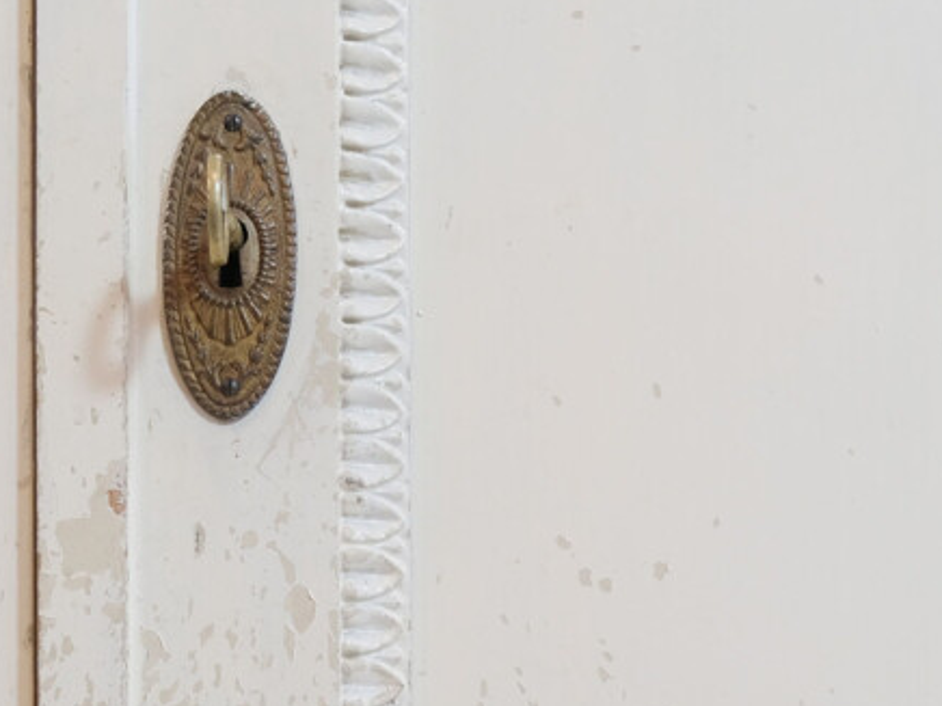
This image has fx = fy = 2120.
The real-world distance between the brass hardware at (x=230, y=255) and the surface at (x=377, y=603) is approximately ninety-seven millimetres.
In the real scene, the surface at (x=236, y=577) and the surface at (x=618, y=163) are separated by one hundred forty-seven millimetres, point to point.
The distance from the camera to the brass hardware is five hundred forty-two millimetres.
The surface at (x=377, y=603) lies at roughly five hundred fifty-six millimetres from the camera.
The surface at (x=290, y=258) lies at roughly five hundred fifty millimetres from the camera.
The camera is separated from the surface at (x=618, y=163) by five hundred fifty-one millimetres.
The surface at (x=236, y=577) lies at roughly five hundred fifty-four millimetres from the camera.
